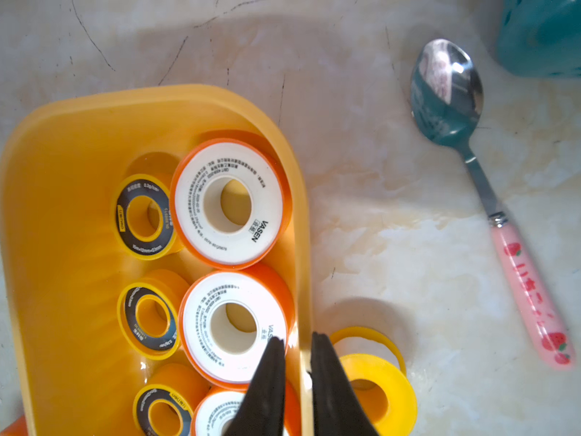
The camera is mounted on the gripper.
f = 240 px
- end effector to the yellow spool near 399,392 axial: 0.7 inches.
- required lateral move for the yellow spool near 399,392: Right.
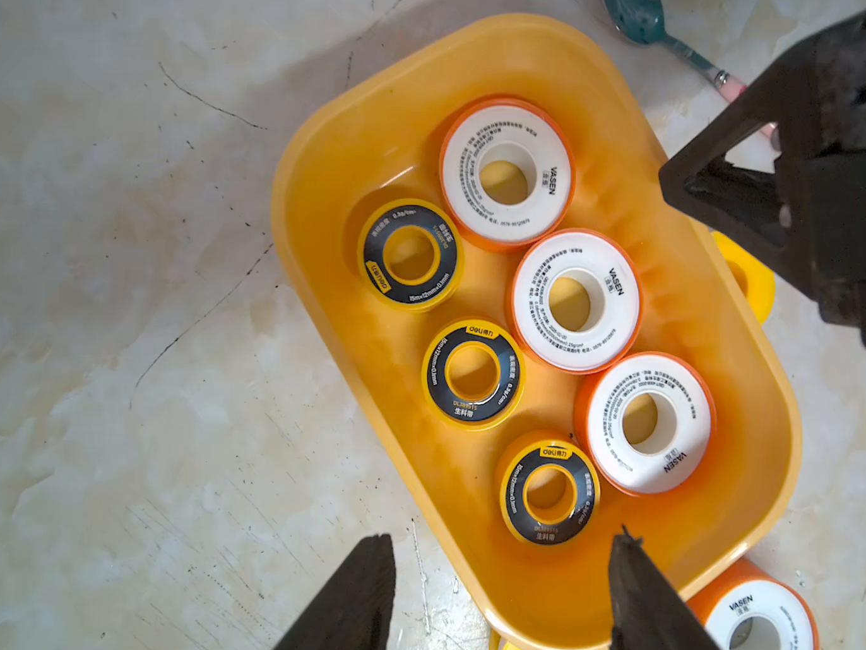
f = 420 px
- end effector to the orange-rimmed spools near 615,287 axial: 5.6 inches.
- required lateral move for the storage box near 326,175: Left.
